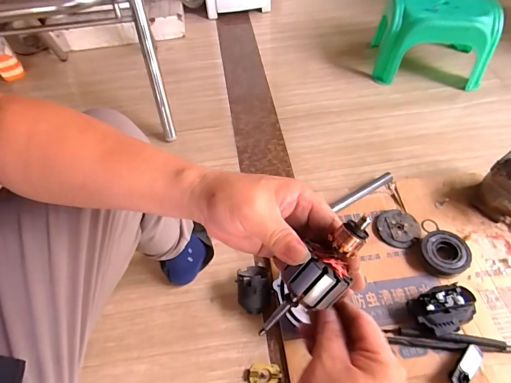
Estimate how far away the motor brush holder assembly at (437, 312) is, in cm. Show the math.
Endpoints: (406, 307), (475, 307)
Physical size ≈ 14.2 cm
Size in the image = 475 - 406 = 69 px
Focal length ≈ 340 px
Depth = focal length * physical size / size in the image = 340 * 14.2 / 69 = 70.0 cm
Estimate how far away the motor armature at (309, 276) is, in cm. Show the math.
Endpoints: (370, 219), (259, 334)
Physical size ≈ 12.5 cm
Size in the image = sqrt((370 - 259)^2 + (334 - 219)^2) = 160 px
Depth = focal length * physical size / size in the image = 340 * 12.5 / 160 = 26.6 cm
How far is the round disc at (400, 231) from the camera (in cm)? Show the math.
Endpoints: (374, 228), (420, 228)
Physical size ≈ 11.4 cm
Size in the image = 420 - 374 = 46 px
Depth = focal length * physical size / size in the image = 340 * 11.4 / 46 = 84.3 cm
